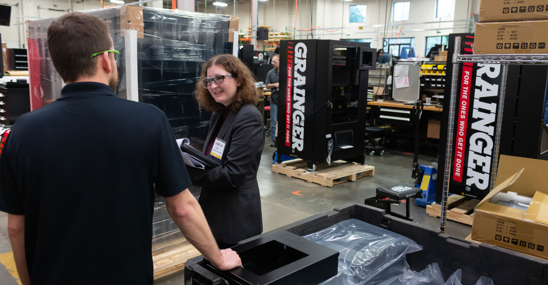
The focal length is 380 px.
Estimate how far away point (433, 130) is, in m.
6.609
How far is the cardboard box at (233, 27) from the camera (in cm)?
292.2
